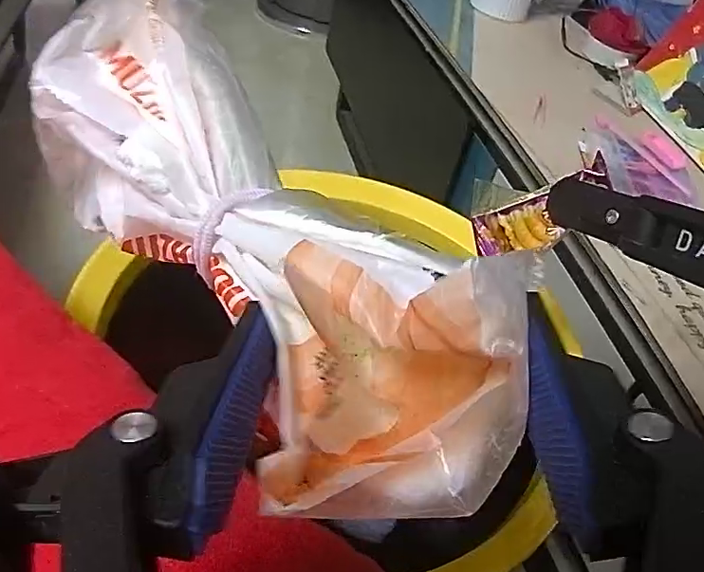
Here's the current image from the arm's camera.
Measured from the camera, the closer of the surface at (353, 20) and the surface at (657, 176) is the surface at (657, 176).
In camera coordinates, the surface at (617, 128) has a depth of 26.3 inches.
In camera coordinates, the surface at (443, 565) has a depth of 8.7 inches.
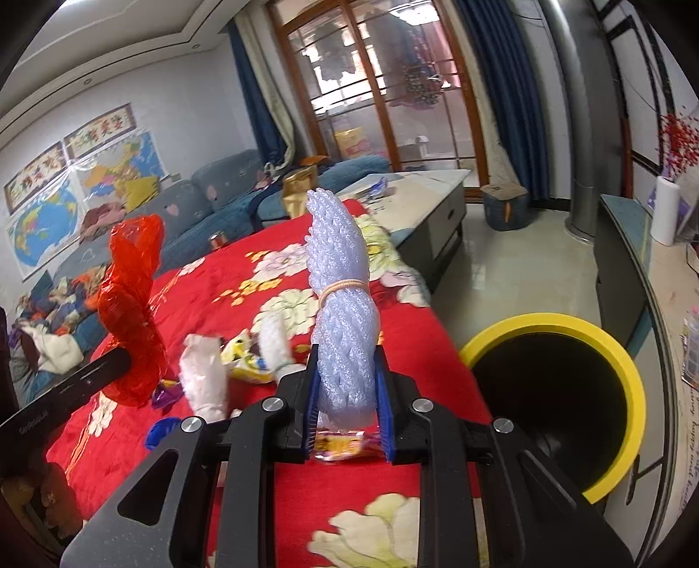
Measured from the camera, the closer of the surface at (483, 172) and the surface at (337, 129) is the surface at (483, 172).
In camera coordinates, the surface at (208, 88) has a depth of 91.9 inches.
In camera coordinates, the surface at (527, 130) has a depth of 47.1 inches.
